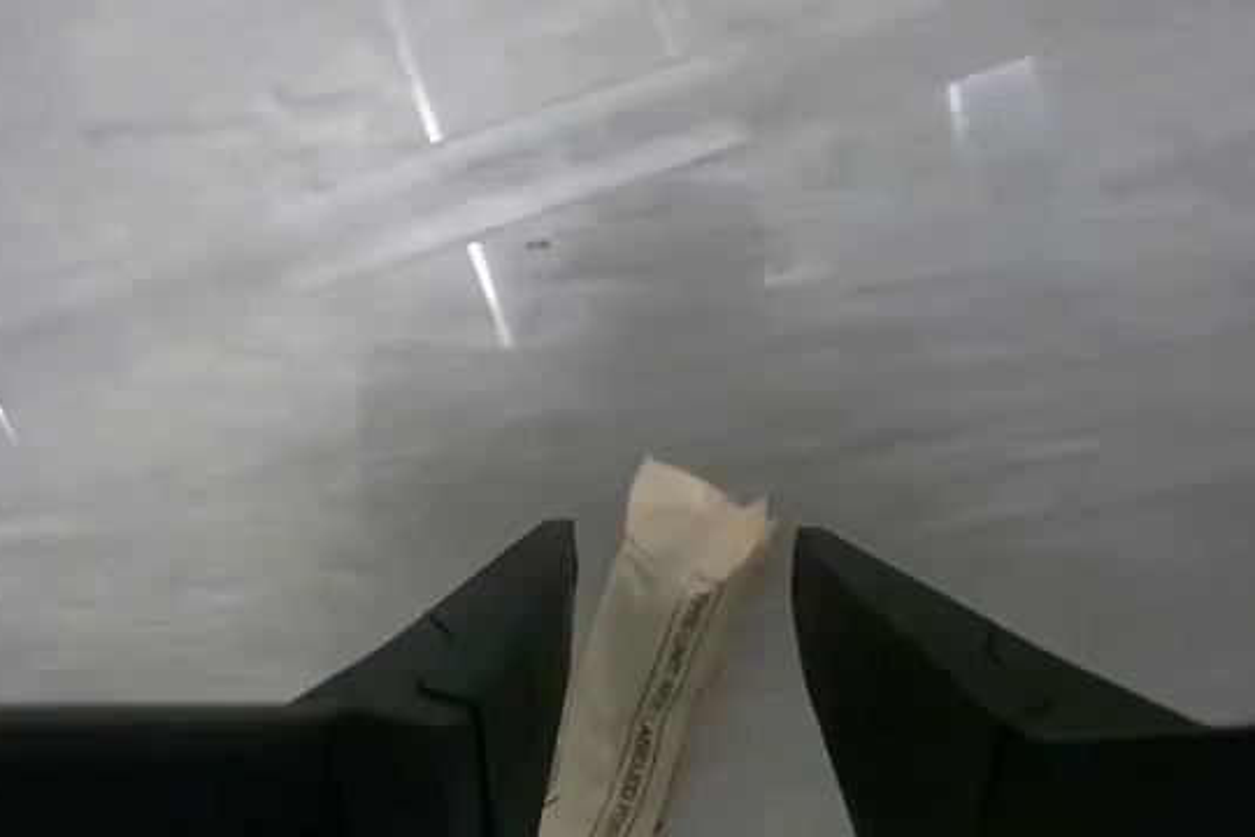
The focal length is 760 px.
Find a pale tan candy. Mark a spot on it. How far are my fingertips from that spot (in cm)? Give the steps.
Where the fingertips would meet: pixel (694, 551), depth ~ 10.9 cm
Pale tan candy: pixel (651, 652), depth ~ 12.3 cm
Forward = object depth - fingertip depth = 12.3 - 10.9 = 1.4 cm
Right of the fingertips ~ -0.5 cm
Down from the fingertips ~ 1.9 cm
Distance = sqrt(forward**2 + right**2 + down**2) = sqrt(1.4**2 + (-0.5)**2 + 1.9**2) = 2.4 cm
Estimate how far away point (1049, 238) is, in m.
0.118
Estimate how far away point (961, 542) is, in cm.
12.8
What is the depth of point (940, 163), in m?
0.117
